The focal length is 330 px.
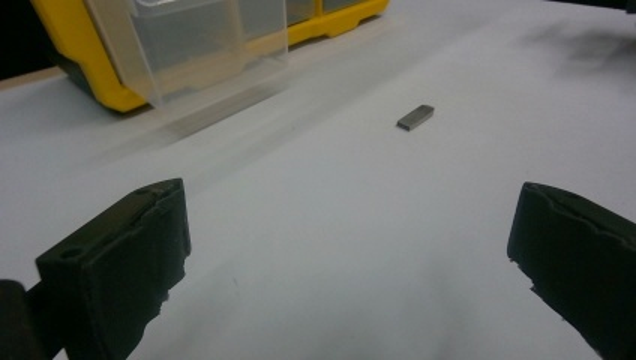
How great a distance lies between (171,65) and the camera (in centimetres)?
21.2

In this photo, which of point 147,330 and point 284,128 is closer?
point 147,330

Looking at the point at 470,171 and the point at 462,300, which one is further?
the point at 470,171

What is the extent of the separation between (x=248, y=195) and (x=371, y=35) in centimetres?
30.9

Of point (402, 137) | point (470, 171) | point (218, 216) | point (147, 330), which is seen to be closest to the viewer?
point (147, 330)

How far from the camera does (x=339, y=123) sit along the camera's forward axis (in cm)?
25.8

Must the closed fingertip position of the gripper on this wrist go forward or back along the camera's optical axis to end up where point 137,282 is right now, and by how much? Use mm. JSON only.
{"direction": "back", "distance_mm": 48}

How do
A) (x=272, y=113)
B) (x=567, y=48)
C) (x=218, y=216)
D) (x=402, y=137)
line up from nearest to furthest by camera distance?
(x=218, y=216)
(x=402, y=137)
(x=272, y=113)
(x=567, y=48)

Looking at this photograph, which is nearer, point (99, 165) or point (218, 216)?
point (218, 216)

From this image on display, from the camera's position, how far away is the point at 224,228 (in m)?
0.180

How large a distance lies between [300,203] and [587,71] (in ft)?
1.057

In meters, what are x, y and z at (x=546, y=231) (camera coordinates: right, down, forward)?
(0.054, 0.012, 0.076)

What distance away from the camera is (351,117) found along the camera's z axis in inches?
10.38

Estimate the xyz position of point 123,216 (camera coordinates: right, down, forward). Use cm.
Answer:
(-4.0, 0.7, 6.7)

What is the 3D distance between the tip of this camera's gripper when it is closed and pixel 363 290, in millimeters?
58

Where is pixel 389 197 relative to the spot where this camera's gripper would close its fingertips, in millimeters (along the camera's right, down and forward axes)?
(33, 3, 82)

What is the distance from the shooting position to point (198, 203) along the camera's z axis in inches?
7.67

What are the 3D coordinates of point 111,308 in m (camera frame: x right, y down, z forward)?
(-0.038, 0.023, 0.059)

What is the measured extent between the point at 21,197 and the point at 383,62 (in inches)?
12.75

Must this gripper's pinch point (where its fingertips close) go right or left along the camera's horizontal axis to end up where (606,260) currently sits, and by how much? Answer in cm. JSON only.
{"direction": "right", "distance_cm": 4.7}

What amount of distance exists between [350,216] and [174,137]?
0.503 feet

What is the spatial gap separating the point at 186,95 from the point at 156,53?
0.038 metres

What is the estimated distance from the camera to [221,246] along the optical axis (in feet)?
0.559

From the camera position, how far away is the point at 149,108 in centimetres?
28.5

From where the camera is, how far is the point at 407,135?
0.243 metres

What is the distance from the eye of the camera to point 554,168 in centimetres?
21.0

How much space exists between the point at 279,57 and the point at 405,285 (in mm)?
211
